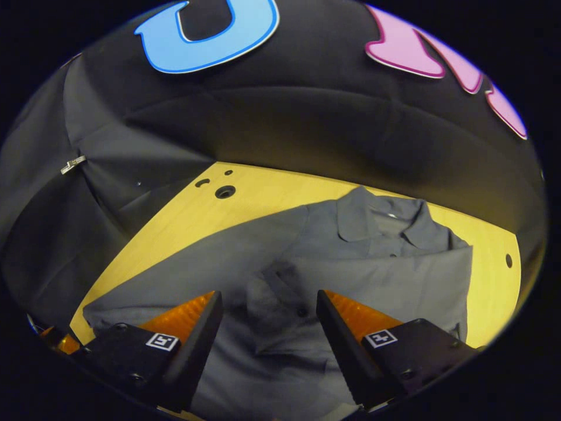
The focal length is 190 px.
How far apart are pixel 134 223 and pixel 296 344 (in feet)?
2.074

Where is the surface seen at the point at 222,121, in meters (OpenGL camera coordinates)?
(-0.129, 0.236, -0.374)

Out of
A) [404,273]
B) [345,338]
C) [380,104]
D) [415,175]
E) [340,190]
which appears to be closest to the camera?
[345,338]

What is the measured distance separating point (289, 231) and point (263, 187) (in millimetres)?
179

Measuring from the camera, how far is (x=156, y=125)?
0.432 m

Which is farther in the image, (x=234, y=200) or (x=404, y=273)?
(x=234, y=200)

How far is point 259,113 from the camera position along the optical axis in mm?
325

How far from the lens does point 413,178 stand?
32.5cm

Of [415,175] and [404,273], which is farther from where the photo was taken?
[415,175]

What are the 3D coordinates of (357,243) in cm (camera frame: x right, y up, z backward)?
(13.9, -6.5, -31.0)

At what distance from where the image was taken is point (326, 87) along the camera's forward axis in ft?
0.744

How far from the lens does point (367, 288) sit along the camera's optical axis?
0.240 meters

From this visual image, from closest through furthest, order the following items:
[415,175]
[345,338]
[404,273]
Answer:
[345,338], [404,273], [415,175]

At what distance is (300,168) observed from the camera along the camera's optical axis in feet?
1.533

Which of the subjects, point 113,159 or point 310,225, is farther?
point 113,159

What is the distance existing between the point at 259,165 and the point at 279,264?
345 mm

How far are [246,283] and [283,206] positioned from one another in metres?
0.207

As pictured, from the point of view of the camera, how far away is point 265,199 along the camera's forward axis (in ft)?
1.409

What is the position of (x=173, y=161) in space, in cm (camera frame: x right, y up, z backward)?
(-36.7, 19.9, -55.6)

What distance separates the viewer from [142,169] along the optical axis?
539 millimetres

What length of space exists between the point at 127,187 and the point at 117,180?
0.059 m

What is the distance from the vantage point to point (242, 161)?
0.530 m

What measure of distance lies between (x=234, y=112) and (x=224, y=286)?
375mm
